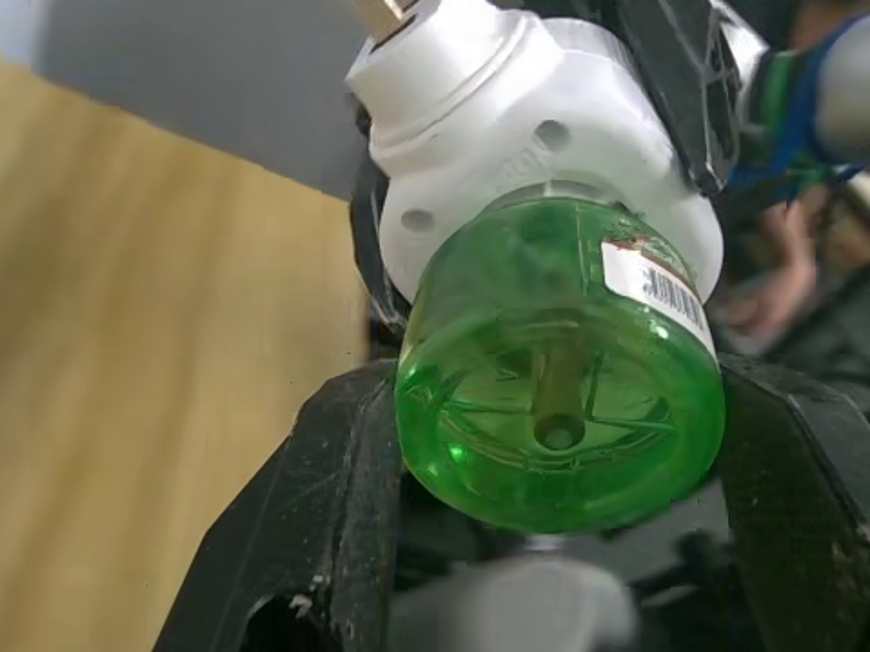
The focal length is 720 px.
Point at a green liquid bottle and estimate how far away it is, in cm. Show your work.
Location: (562, 407)
Edge pixels: (560, 198), (560, 531)
Size in the image = 531 − 198 = 333 px
True size ≈ 4.6 cm
Distance = focal length × true size / size in the image = 720 × 4.6 / 333 = 9.9 cm
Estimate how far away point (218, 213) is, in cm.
52.9
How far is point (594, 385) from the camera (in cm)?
8.8
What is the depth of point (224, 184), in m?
0.553
